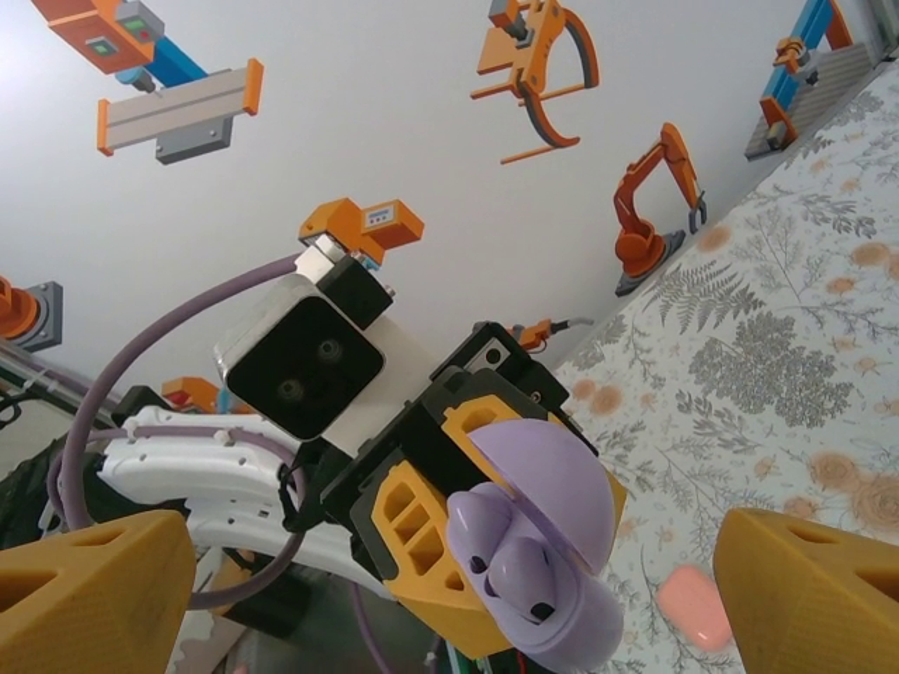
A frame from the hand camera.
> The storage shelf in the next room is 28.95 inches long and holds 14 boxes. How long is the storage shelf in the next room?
The storage shelf in the next room is 28.95 inches long.
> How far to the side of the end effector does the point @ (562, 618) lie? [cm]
2.1 cm to the right
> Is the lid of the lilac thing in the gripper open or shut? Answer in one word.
Open
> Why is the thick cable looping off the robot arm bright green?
The thick cable looping off the robot arm isn't green; it's a dull purple.
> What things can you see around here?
I can see a robot arm with a yellow and black gripper, a lilac case, a rounded pink object, a floral-patterned surface and a wall with pictures of machines.
